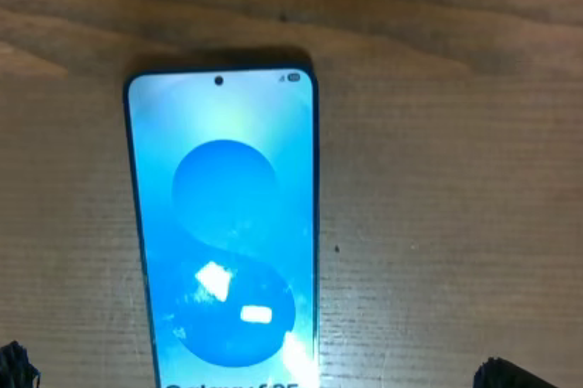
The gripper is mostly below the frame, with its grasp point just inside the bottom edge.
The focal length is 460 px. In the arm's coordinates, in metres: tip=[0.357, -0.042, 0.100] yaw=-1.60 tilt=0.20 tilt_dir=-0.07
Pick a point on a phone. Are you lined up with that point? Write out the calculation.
Phone: pixel (222, 123)
Spot straight below the gripper: (248, 243)
Gap right in the image ≈ -0.010 m
Gap up in the image ≈ 0.049 m
Image right, in the arm's axes = (cos(yaw), sin(yaw)) = (cos(-1.60), sin(-1.60)) = (-0.029, -1.000)
Image up, in the arm's axes = (-sin(yaw), cos(yaw)) = (1.000, -0.029)
Move = gap right × image right + gap up × image up = -0.010 × (-0.029, -1.000) + 0.049 × (1.000, -0.029) = (0.049, 0.009) m
Target = tip + move = (0.357, -0.042) + (0.049, 0.009) = (0.406, -0.033) m
Length of the move = √(0.049² + 0.009²) = 0.050 m
Lined up (within 0.02 m)? 0.050 ≥ 0.02, so no
